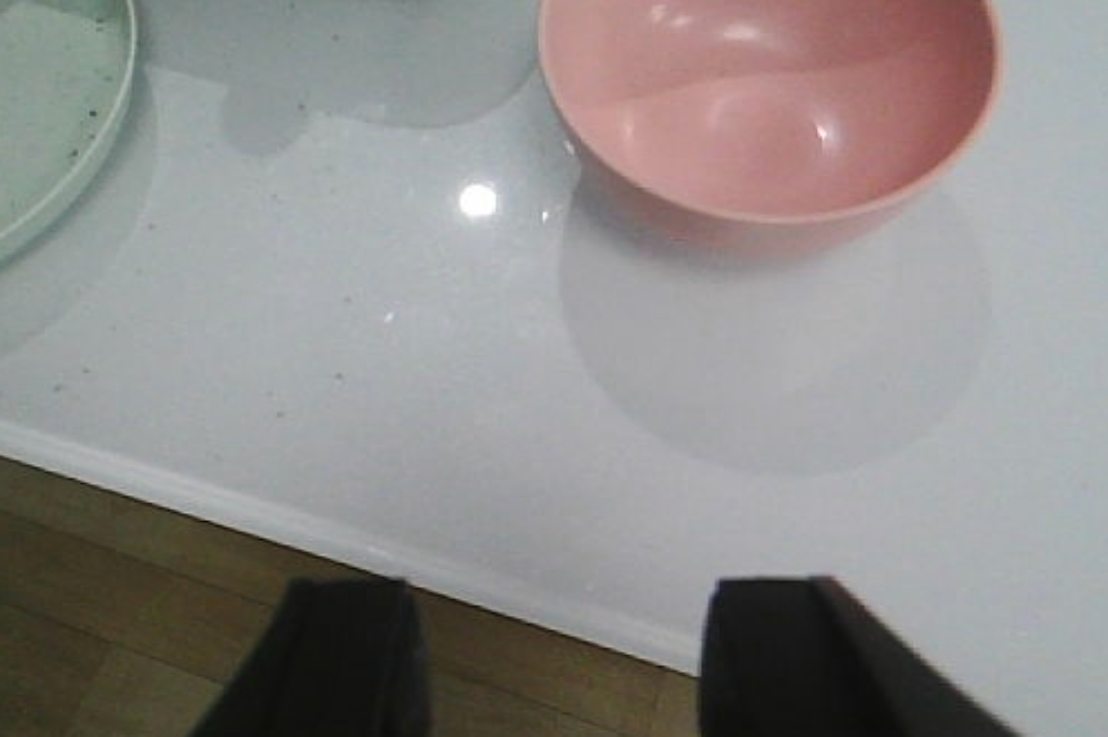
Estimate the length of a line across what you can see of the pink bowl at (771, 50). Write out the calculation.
Real size ~ 13.3 cm
Edges: (541, 9), (997, 85)
Size in pixels = sqrt((997 - 541)**2 + (85 - 9)**2) = 462 px
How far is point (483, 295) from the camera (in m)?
0.354
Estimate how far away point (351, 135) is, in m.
0.382
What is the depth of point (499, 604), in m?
0.312
